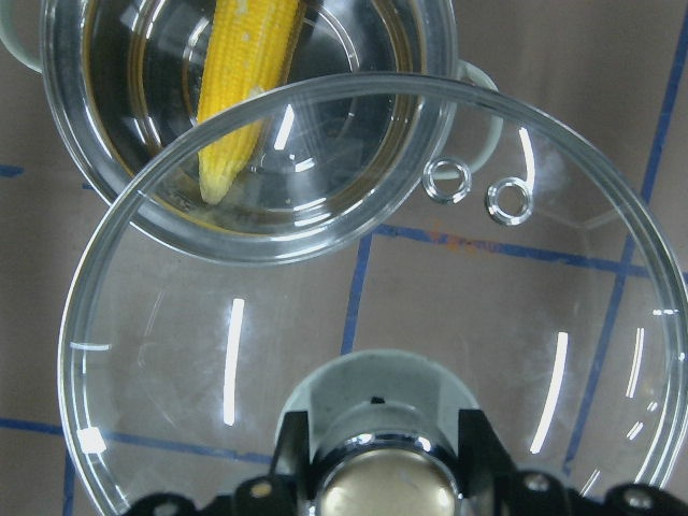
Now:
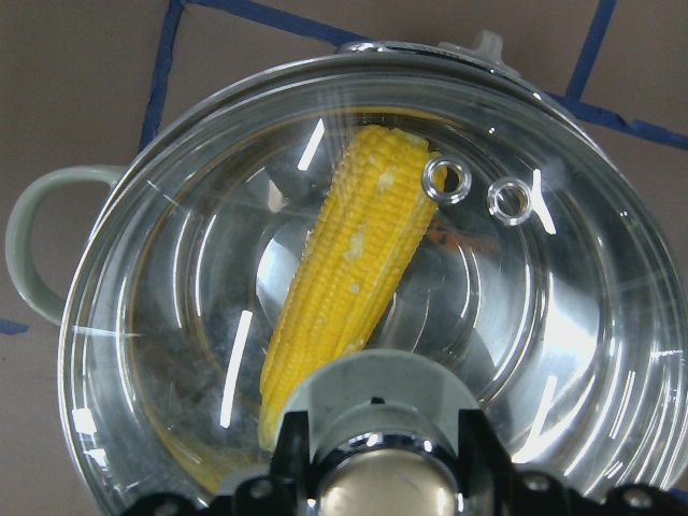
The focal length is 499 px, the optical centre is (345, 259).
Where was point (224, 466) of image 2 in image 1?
[168, 189]
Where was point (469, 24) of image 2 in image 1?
out of view
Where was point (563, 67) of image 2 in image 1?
out of view
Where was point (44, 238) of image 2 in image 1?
[30, 89]
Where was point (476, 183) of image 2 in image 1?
out of view
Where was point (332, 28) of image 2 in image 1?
out of view
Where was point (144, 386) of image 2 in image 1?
[100, 116]
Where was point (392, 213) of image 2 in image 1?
out of view
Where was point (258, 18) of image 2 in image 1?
out of view
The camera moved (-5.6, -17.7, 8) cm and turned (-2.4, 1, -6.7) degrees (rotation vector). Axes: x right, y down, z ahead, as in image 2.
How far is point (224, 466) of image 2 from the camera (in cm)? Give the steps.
Match in image 1: (168, 189)
Lens distortion: small
Without the rotation = (168, 189) rotated by (2.4, -1, 6.7) degrees = (168, 146)
Parallax in y = 146 - 466 = -320 px
Pixels from centre = 146 - 259 = -113 px
Depth = (focal length × move down - pixels from centre × move ahead) / parallax = (499 × (-17.7) - (-113) × 8) / (-320) = (-8832.3 - (-904)) / (-320) = -7928.3 / (-320) = 24.8 cm
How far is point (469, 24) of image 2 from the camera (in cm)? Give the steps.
Match in image 1: out of view, so can't triangulate
Depth ≈ 29.3 cm
